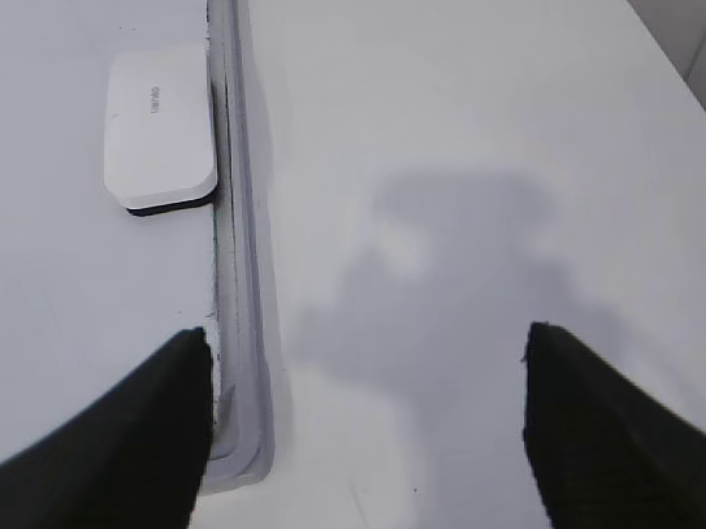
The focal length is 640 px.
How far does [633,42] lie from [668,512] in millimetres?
459

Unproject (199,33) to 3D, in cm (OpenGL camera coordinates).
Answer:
(-11.4, 17.3, -47.5)

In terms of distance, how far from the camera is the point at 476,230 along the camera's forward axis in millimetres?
370

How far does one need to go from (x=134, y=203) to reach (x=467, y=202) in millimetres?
193

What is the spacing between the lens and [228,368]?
0.32 meters

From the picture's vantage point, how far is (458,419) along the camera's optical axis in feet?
1.02

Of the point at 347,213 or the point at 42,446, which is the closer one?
the point at 42,446

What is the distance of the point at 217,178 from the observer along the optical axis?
0.37 meters

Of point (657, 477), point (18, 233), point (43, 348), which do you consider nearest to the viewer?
point (657, 477)

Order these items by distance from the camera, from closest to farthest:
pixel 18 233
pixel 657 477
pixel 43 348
pixel 657 477 < pixel 43 348 < pixel 18 233

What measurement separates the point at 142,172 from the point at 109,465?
0.31 meters

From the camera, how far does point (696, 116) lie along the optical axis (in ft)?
1.34

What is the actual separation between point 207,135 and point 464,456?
0.23m

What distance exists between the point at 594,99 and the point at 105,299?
13.06 inches

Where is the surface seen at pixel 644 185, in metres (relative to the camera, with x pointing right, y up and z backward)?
(0.176, 0.048, -0.381)

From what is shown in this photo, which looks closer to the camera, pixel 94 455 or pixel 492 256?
pixel 94 455

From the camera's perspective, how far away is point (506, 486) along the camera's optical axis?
0.961ft

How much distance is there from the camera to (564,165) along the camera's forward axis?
1.290 ft

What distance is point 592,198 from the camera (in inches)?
14.88

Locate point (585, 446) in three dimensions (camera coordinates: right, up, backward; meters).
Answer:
(0.034, -0.026, -0.094)

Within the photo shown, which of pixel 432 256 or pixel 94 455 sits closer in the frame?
pixel 94 455

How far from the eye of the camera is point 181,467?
0.344 ft

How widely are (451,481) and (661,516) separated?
0.23m
